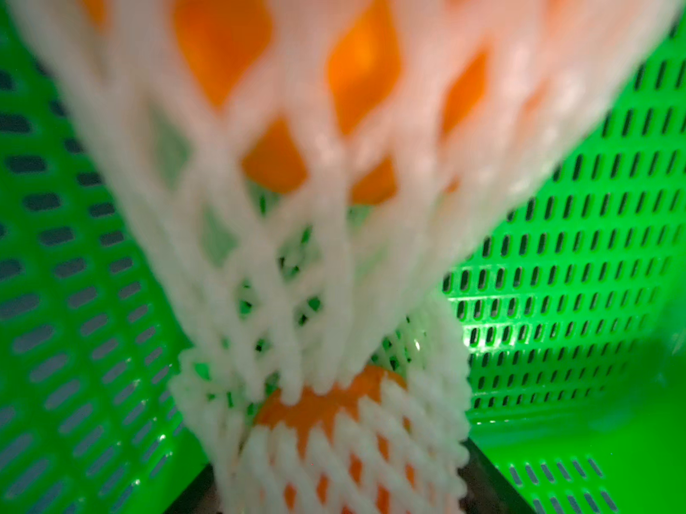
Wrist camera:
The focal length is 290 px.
1. What's the depth of the point at 527,461 in this frame?
About 127 mm
2. In this photo, does the point at 545,233 lie less than 200 mm from the point the shot was taken from? Write 1 for yes and 0 for no.
1
3. Checking: how far is the point at 610,191 from the point at 684,440?
About 103 mm
4. ok so the point at 476,338 and the point at 36,366, which one is further away from the camera in this shot
The point at 476,338
5. Looking at this photo, what's the depth of the point at 665,47?
About 84 mm
6. Between the point at 476,338 and the point at 36,366, what's the distance?
About 136 mm
